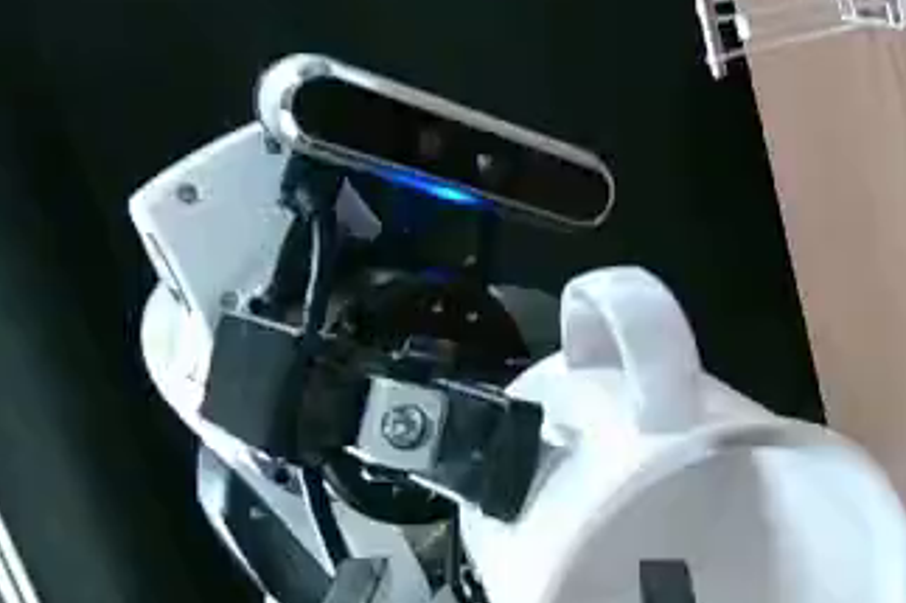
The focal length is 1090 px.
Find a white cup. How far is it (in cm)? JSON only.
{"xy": [792, 531], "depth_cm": 19.8}
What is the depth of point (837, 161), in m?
1.288
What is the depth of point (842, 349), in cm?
146.2
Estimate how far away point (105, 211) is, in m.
1.459
